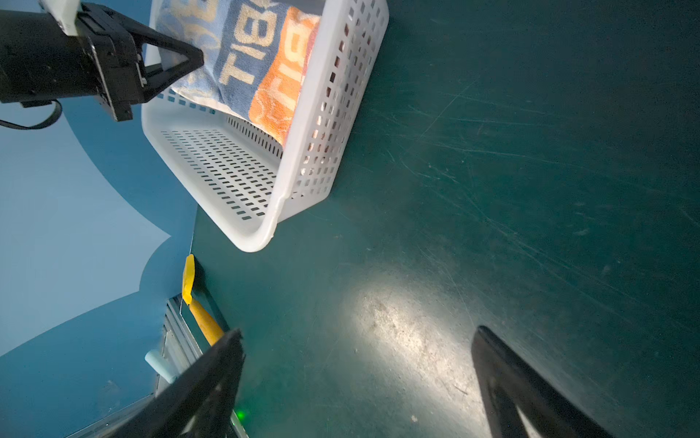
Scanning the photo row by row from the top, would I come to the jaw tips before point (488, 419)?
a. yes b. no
a. yes

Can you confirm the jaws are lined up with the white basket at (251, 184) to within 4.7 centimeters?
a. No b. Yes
a. No

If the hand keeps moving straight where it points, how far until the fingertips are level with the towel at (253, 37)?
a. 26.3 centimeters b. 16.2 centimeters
a. 26.3 centimeters

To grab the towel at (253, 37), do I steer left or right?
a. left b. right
a. left

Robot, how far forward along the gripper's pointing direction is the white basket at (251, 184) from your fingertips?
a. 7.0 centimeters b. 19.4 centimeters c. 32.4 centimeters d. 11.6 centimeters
b. 19.4 centimeters

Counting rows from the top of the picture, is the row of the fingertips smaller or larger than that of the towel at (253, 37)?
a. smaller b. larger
b. larger

